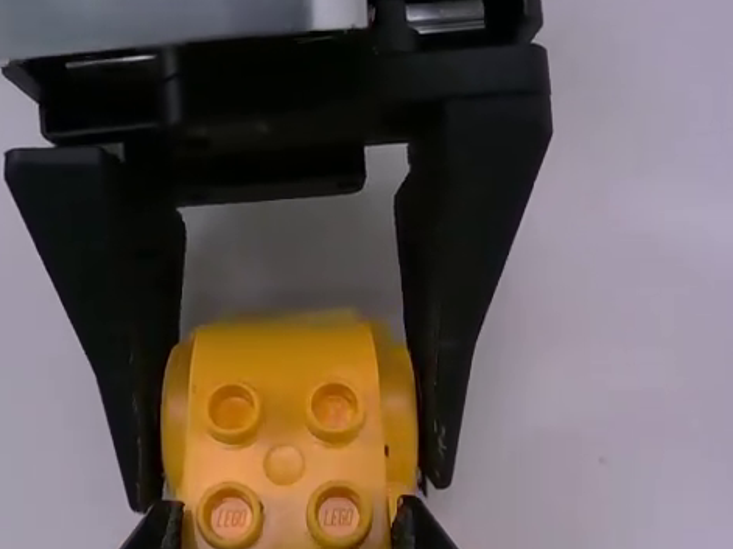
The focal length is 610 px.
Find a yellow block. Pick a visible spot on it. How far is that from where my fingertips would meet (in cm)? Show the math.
Where the fingertips would meet: pixel (291, 535), depth ≈ 9.5 cm
Yellow block: pixel (290, 414), depth ≈ 9.8 cm
Forward = object depth - fingertip depth = 9.8 - 9.5 = 0.3 cm
Right of the fingertips ≈ 0.0 cm
Down from the fingertips ≈ -1.8 cm
Straight-line distance = √(forward² + right² + down²) = √(0.3² + 0.0² + (-1.8)²) = 1.8 cm
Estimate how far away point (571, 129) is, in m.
0.20
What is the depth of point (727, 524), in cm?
14.1
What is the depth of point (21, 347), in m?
0.17
